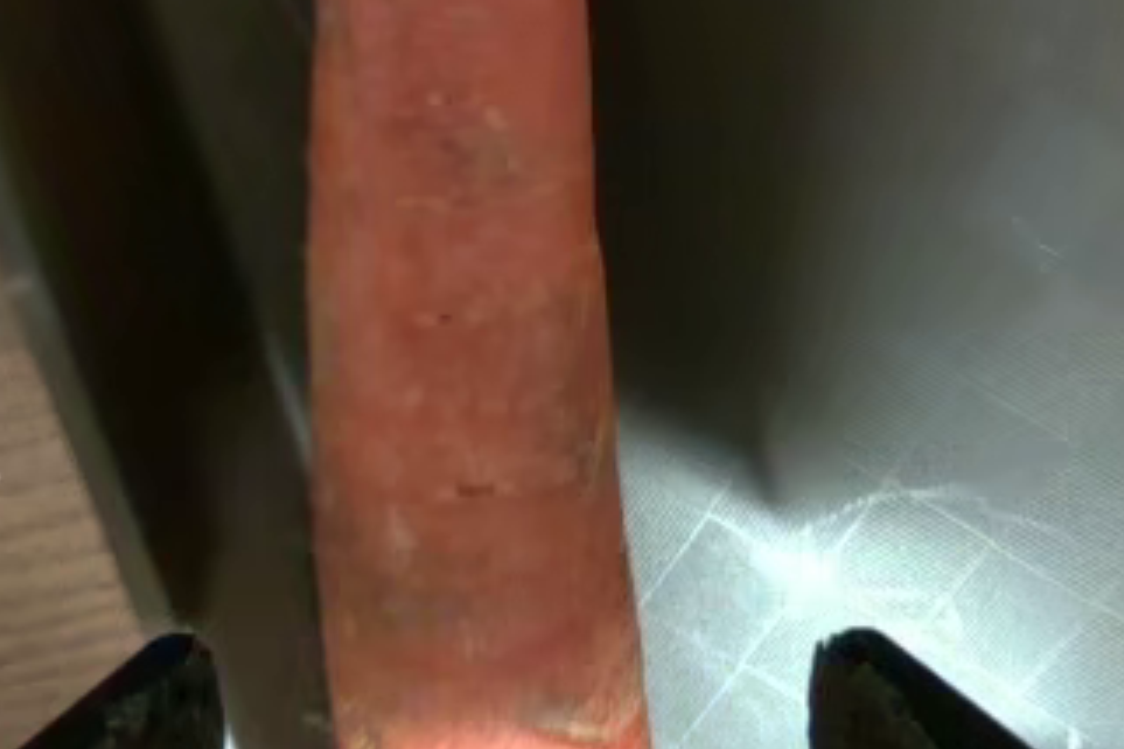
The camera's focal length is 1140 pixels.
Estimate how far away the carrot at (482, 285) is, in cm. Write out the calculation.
Actual size ≈ 2.3 cm
Endpoints: (310, 299), (600, 276)
Size in pixels = √((600 - 310)² + (299 - 276)²) = 291 px
Depth = focal length × actual size / size in pixels = 1140 × 2.3 / 291 = 9.0 cm
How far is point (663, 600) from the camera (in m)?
0.12
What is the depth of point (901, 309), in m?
0.10
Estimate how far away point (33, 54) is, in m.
0.10
